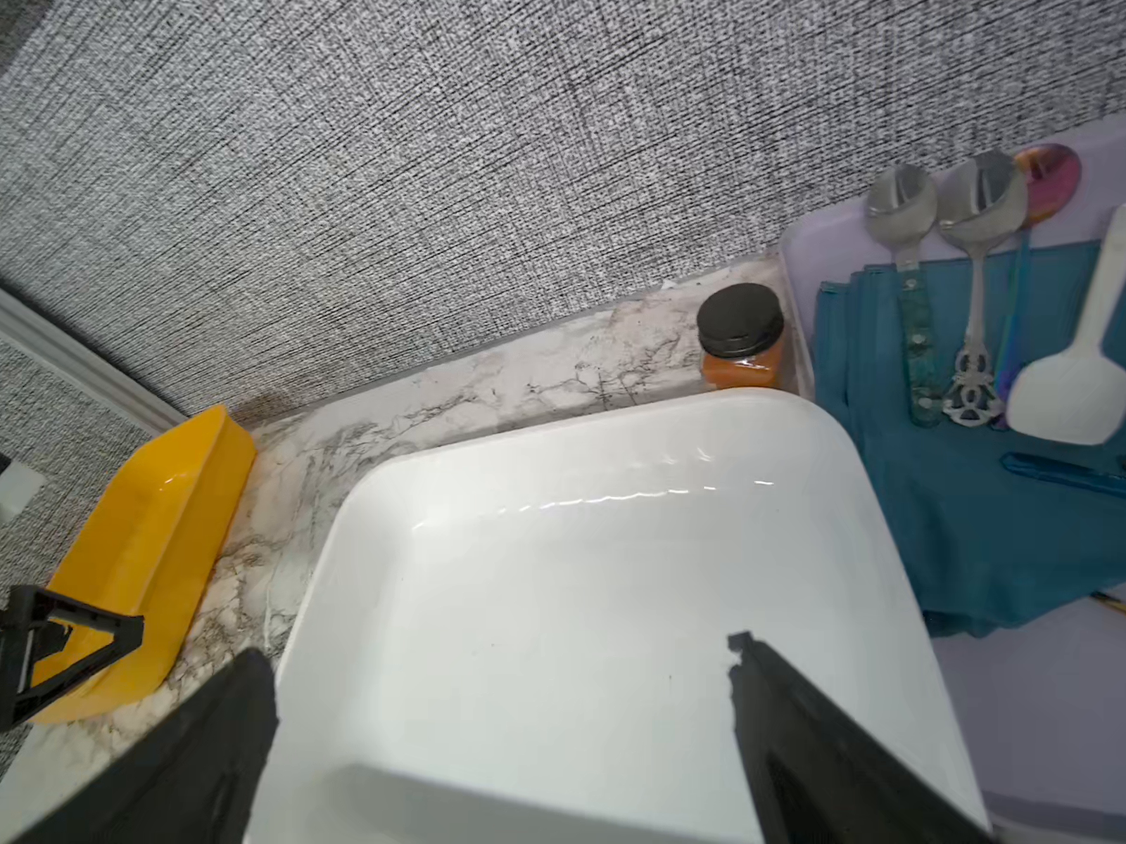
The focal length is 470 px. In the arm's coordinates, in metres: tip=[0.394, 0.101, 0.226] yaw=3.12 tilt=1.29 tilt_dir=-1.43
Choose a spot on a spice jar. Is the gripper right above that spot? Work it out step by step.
Spice jar: pixel (739, 321)
Spot straight below the gripper: (716, 818)
Offset right in the image ≈ 0.091 m
Offset up in the image ≈ 0.186 m
Image right, in the arm's axes = (cos(yaw), sin(yaw)) = (cos(3.12), sin(3.12)) = (-1.000, 0.022)
Image up, in the arm's axes = (-sin(yaw), cos(yaw)) = (-0.022, -1.000)
Move = offset right · image right + offset up · image up = 0.091 · (-1.000, 0.022) + 0.186 · (-0.022, -1.000) = (-0.095, -0.184) m
Target = tip + move = (0.394, 0.101) + (-0.095, -0.184) = (0.299, -0.083) m
Length of the move = √((-0.095)² + (-0.184)²) = 0.207 m
Lined up (within 0.02 m)? 0.207 ≥ 0.02, so no
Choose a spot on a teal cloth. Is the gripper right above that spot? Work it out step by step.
Teal cloth: pixel (1007, 543)
Spot straight below the gripper: (716, 818)
Offset right in the image ≈ 0.158 m
Offset up in the image ≈ 0.081 m
Image right, in the arm's axes = (cos(yaw), sin(yaw)) = (cos(3.12), sin(3.12)) = (-1.000, 0.022)
Image up, in the arm's axes = (-sin(yaw), cos(yaw)) = (-0.022, -1.000)
Move = offset right · image right + offset up · image up = 0.158 · (-1.000, 0.022) + 0.081 · (-0.022, -1.000) = (-0.160, -0.078) m
Target = tip + move = (0.394, 0.101) + (-0.160, -0.078) = (0.234, 0.023) m
Length of the move = √((-0.160)² + (-0.078)²) = 0.178 m
Lined up (within 0.02 m)? 0.178 ≥ 0.02, so no
